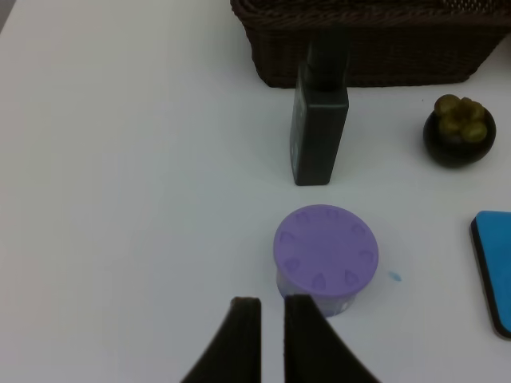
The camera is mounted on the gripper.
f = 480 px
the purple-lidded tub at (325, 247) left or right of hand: Right.
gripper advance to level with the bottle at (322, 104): 26.3cm.
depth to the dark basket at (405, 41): 46.3cm.
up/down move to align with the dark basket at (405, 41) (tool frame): 2.8cm up.
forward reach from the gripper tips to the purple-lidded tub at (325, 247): 20.6cm.
